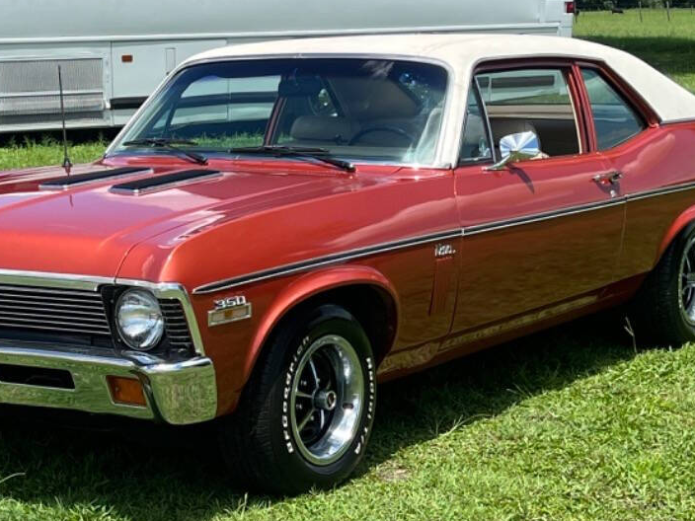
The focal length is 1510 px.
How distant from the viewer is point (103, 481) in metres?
5.18

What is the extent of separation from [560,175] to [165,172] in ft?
5.50

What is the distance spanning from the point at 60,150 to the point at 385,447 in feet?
29.6

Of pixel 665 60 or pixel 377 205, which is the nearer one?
pixel 377 205

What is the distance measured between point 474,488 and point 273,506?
69 cm

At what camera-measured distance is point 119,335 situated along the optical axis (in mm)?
4604

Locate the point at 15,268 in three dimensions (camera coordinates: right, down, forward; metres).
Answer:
(-1.03, 0.03, 4.67)

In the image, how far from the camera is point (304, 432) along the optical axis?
517 cm

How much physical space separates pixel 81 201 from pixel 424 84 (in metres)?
1.59

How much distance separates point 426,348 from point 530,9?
44.7 feet

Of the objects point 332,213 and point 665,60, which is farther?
point 665,60

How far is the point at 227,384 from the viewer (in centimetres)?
467

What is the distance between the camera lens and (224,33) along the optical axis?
55.7 ft

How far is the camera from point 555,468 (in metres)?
5.34

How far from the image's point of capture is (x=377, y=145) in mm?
5921

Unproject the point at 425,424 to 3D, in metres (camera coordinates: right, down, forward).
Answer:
(0.31, 0.65, 5.99)

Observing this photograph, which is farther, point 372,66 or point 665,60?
point 665,60

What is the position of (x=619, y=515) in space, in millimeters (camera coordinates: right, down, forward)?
(875, 822, 4850)

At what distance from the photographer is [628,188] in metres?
6.70

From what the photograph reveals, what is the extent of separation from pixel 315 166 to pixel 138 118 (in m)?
1.18

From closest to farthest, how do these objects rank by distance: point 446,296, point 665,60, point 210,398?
point 210,398, point 446,296, point 665,60

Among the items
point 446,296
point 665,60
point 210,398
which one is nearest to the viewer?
point 210,398

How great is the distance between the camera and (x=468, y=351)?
597cm
